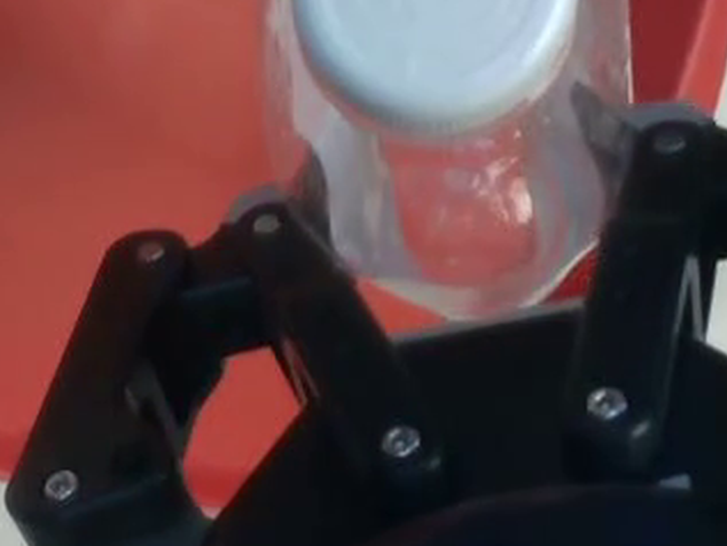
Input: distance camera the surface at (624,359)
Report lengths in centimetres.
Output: Around 14cm.
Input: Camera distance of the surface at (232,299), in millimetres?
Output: 187mm from the camera.
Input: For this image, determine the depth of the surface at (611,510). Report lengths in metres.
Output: Looks like 0.12m.
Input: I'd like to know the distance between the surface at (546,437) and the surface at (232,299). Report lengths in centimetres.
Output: 6cm
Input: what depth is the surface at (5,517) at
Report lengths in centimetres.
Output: I'd estimate 40cm.
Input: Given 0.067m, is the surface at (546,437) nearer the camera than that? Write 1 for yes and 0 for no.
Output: 0
